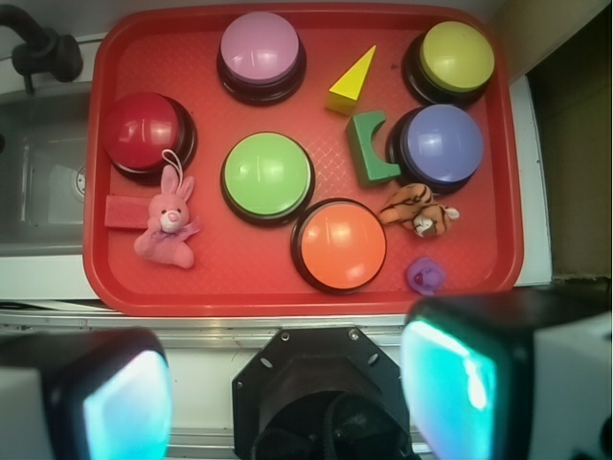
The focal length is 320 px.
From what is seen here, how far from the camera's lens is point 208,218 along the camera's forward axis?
0.976 ft

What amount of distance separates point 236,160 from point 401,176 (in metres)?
0.15

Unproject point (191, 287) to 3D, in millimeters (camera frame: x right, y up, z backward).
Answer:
(-93, -49, -292)

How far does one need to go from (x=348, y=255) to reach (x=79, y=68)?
330mm

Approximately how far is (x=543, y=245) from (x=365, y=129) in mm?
218

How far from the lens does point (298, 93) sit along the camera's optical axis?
1.009 ft

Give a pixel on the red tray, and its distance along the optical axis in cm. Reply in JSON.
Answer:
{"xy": [288, 287], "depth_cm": 29.2}

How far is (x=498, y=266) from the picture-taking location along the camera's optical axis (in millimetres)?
295

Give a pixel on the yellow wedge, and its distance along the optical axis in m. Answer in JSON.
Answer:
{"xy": [351, 82], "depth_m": 0.276}

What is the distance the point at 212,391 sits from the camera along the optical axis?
285 mm

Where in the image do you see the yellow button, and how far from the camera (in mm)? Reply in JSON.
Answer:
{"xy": [458, 57], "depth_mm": 272}

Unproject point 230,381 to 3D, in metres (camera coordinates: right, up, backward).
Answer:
(-0.056, -0.135, -0.286)

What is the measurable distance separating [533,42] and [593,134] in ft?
0.34

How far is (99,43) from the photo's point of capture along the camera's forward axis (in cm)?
31.4

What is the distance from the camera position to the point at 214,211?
11.74 inches

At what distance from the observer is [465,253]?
298 millimetres

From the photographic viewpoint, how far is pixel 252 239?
29.6 centimetres
